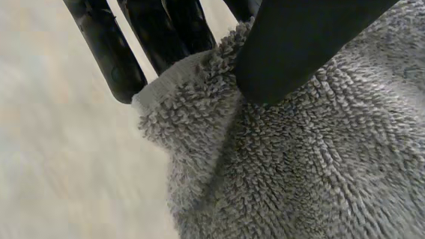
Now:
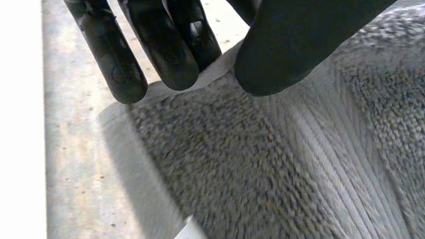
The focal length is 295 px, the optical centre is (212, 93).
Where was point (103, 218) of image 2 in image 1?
out of view
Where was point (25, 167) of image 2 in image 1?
out of view
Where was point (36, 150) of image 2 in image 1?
out of view
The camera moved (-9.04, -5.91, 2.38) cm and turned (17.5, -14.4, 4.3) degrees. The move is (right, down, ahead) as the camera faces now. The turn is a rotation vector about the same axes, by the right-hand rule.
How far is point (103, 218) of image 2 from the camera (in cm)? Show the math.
Match in image 1: out of view, so can't triangulate
Estimated depth ≈ 54.9 cm
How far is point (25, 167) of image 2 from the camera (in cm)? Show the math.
Match in image 1: out of view, so can't triangulate
Estimated depth ≈ 58.5 cm
